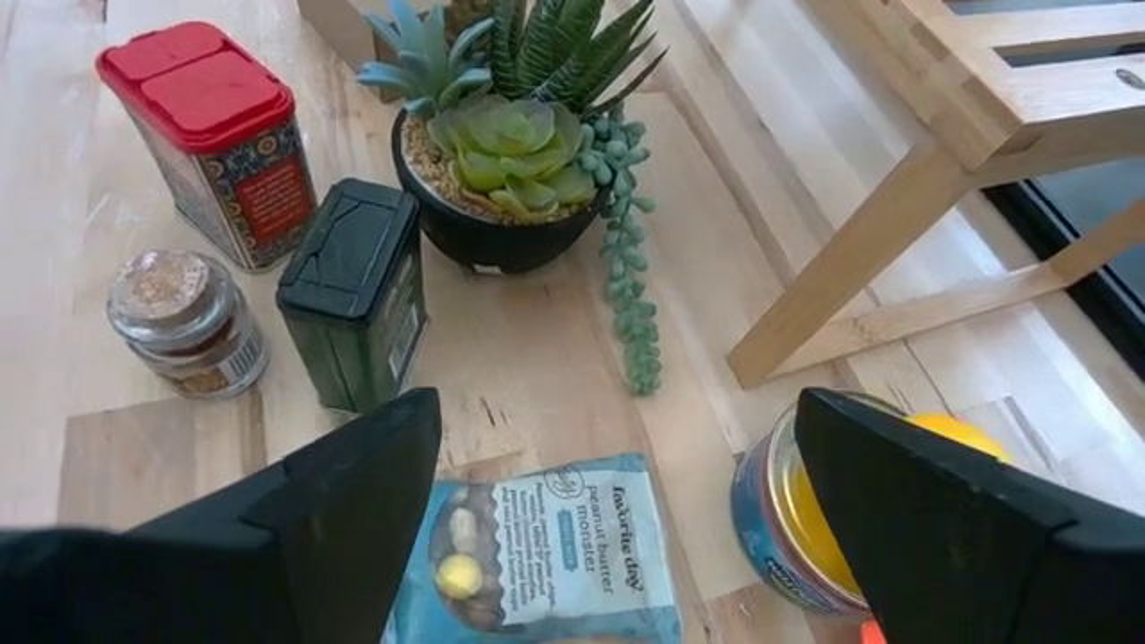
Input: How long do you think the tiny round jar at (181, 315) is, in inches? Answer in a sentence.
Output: The longest measurement of the tiny round jar at (181, 315) is around 2.6 inches.
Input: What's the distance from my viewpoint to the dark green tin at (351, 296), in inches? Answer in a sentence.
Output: The dark green tin at (351, 296) has a depth from the camera of 7.3 inches.
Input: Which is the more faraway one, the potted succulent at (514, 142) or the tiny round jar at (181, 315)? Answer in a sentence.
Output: Out of the potted succulent at (514, 142) and the tiny round jar at (181, 315), the one further from the camera is the potted succulent.
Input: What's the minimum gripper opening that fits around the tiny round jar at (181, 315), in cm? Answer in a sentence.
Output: Edge to edge, the tiny round jar at (181, 315) spans 4.0 centimetres.
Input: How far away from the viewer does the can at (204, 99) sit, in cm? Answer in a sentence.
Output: Measured from the camera, the can at (204, 99) is 21.6 centimetres away.
